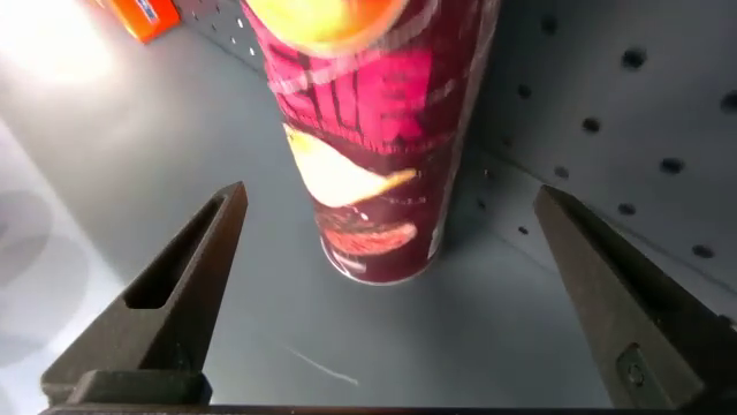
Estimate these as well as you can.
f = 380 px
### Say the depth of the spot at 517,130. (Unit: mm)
About 144 mm

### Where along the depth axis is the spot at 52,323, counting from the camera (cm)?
About 20.1 cm

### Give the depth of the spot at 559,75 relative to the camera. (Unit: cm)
About 11.7 cm

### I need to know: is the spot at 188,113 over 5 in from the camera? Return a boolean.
True

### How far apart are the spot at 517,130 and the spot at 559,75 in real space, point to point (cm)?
About 2.9 cm

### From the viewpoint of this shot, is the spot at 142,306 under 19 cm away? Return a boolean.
True

